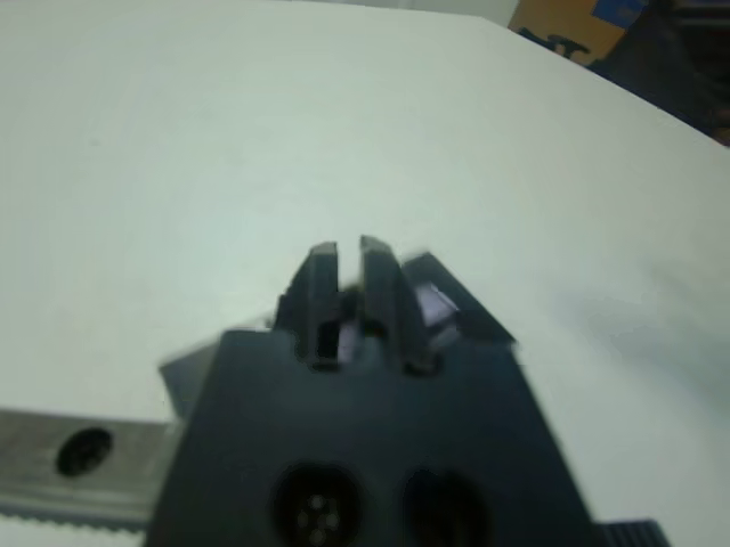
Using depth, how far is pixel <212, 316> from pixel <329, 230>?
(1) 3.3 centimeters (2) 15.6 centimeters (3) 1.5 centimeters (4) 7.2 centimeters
4

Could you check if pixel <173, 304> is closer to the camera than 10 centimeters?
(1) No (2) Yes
1

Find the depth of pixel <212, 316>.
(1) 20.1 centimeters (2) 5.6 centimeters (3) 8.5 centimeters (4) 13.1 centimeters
4

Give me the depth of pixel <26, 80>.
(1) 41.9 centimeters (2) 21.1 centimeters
2

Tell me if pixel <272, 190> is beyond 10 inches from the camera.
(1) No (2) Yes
1

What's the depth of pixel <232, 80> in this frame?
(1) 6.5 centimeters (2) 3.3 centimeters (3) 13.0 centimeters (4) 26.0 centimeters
4

